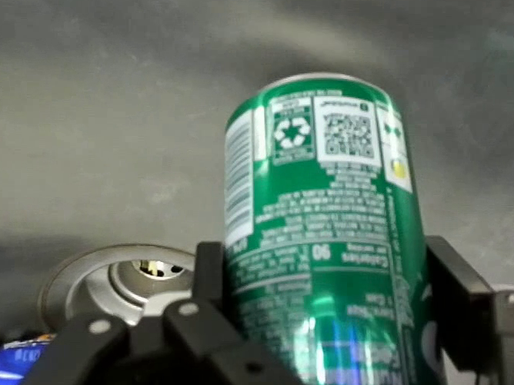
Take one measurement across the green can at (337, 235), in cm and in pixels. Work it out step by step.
Real size ≈ 5.2 cm
Endpoints: (226, 250), (421, 225)
Size in the image = √((421 − 226)² + (250 − 225)²) = 197 px
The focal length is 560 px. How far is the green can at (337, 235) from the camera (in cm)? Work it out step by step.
Distance from the camera = focal length × real size ÷ size in the image = 560 × 5.2 ÷ 197 = 14.8 cm
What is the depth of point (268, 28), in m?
0.185
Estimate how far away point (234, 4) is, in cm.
18.0
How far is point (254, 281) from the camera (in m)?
0.140
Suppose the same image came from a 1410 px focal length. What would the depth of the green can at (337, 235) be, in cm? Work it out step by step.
Distance from the camera = focal length × real size ÷ size in the image = 1410 × 5.2 ÷ 197 = 37.2 cm
